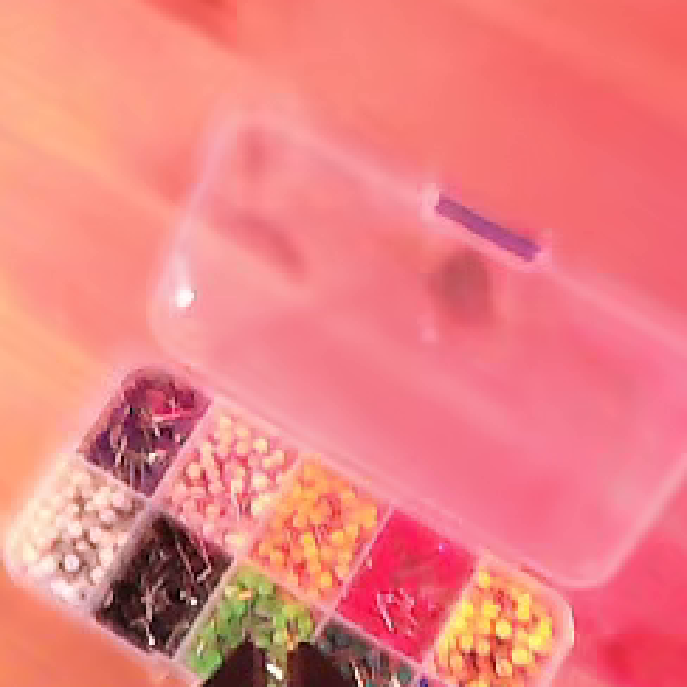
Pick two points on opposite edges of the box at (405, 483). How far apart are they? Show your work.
True size: about 12.3 cm
Endpoints: (161, 358), (599, 582)
Apparent size = sqrt((599 - 161)^2 + (582 - 358)^2) = 492 px
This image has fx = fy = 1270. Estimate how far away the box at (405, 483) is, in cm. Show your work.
Depth = focal length * true size / apparent size = 1270 * 12.3 / 492 = 31.8 cm
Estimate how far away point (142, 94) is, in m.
0.35
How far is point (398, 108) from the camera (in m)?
0.35
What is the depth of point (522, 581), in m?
0.30
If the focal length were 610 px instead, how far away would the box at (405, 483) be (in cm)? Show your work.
Depth = focal length * true size / apparent size = 610 * 12.3 / 492 = 15.2 cm
